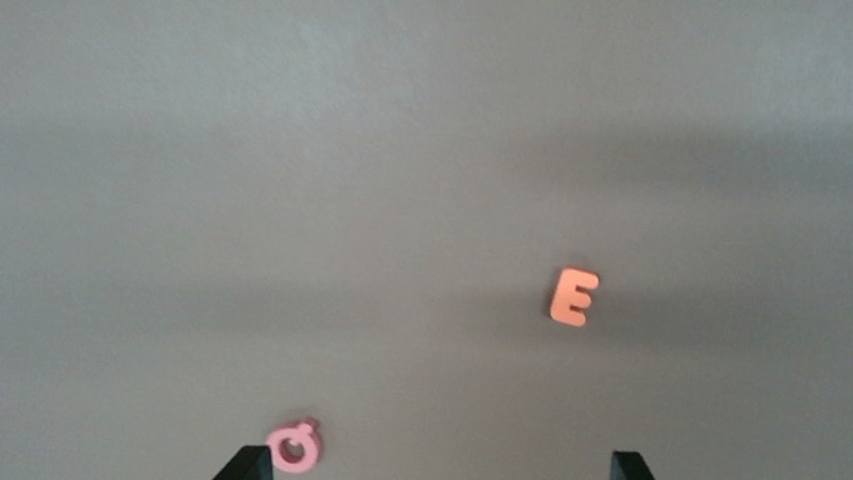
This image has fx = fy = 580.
If the pink letter at x=295, y=448 stays put and the orange letter at x=572, y=297 is nudged so they touch, which way is the orange letter at x=572, y=297 nudged, right or left, as the camera sees it?
A: left
B: right
Answer: A: left
To get the orange letter at x=572, y=297 sliding away from the pink letter at x=295, y=448, which side of it do I hit, left or right, camera view?
A: right
B: left
Answer: B: left
Reading the picture upward from its lower edge, which comes last, the pink letter at x=295, y=448 or the orange letter at x=572, y=297?
A: the orange letter
B: the pink letter
Answer: A: the orange letter
